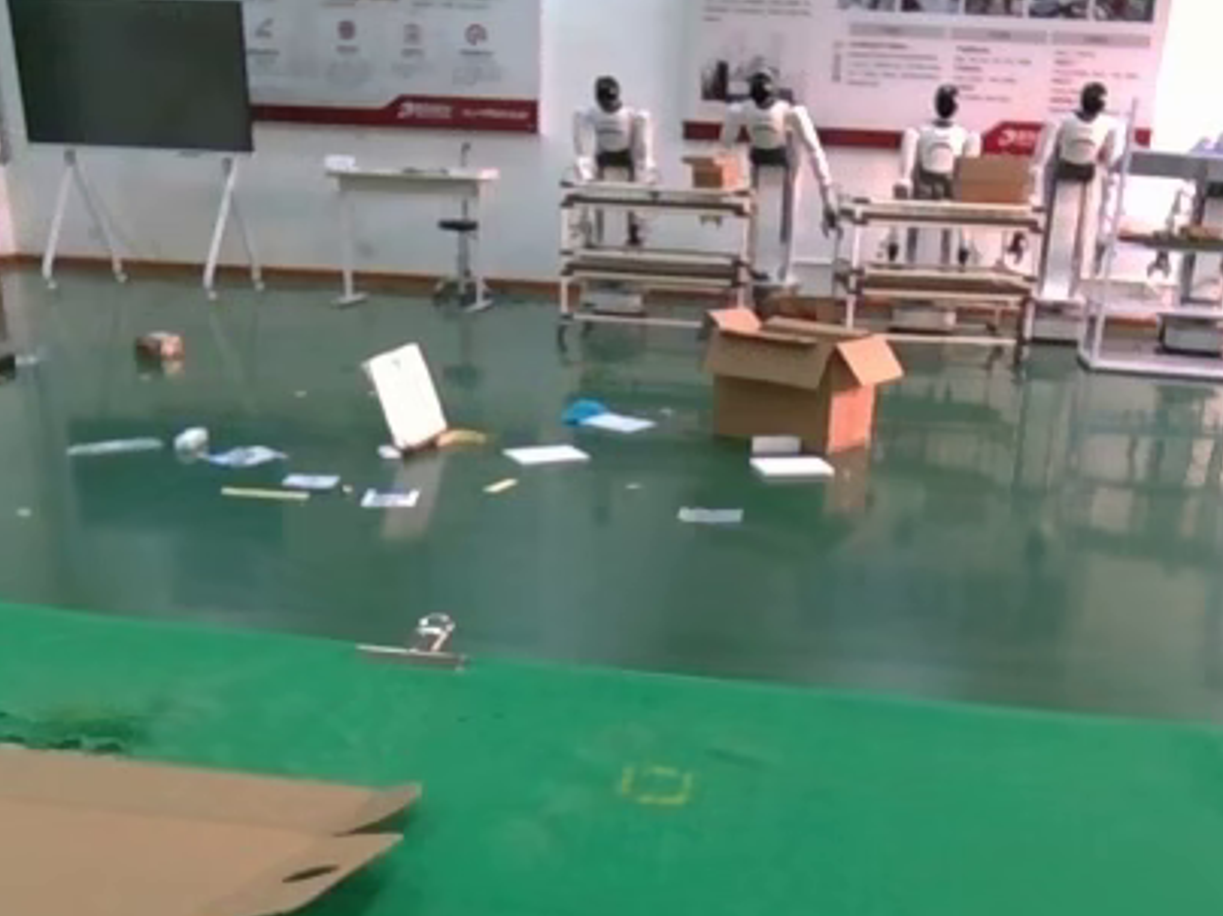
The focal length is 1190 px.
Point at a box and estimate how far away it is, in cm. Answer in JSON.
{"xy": [790, 377], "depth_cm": 421.0}
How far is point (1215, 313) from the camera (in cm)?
551.6
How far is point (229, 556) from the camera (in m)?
3.232
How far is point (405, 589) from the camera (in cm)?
310.7
